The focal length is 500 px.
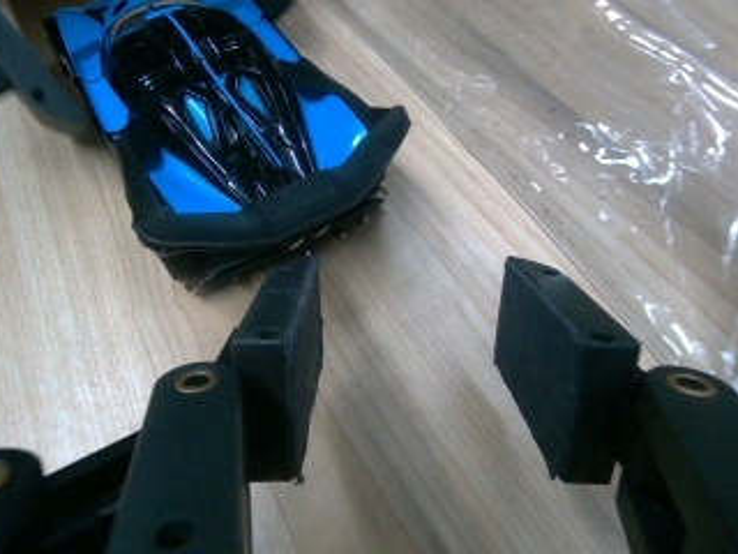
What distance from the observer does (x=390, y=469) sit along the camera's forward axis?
4.31 inches

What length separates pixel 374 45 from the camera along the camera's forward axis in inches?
7.62

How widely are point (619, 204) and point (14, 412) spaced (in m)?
0.170

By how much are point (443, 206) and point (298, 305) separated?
82mm

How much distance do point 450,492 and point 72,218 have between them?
0.131m

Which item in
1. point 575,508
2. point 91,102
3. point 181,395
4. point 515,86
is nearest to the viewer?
point 181,395

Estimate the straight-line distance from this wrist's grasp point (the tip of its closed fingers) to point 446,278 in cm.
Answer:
2.8

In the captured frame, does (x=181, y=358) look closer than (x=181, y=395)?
No

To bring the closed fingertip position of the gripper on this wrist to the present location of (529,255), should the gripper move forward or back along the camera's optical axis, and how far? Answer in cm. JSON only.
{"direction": "forward", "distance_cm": 2.7}

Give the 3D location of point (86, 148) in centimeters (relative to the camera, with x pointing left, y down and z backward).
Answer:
(9.4, -4.3, -16.4)

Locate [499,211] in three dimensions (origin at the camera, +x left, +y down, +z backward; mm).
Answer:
(-38, -19, -148)

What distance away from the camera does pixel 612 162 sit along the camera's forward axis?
6.24 inches

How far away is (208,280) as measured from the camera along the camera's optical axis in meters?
0.129

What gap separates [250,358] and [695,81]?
0.191m

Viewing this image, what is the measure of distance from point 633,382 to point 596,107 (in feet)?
0.436

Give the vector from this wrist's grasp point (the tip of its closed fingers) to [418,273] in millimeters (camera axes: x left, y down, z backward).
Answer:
(-6, -7, -24)

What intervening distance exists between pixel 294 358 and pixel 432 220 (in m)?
0.085

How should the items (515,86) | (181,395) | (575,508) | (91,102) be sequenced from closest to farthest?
(181,395) → (575,508) → (91,102) → (515,86)

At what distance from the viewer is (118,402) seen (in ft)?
0.386

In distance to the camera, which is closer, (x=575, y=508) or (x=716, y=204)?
(x=575, y=508)

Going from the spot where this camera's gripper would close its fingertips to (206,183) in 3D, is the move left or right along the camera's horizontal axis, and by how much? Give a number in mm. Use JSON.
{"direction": "left", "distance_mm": 40}

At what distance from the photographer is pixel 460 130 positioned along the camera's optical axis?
0.167 metres

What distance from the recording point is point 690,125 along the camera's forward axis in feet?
0.548

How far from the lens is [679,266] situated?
137mm

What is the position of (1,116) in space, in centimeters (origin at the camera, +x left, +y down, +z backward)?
(13.0, -5.6, -17.3)

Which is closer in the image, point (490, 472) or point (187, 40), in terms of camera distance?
point (490, 472)

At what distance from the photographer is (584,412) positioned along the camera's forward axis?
0.071m
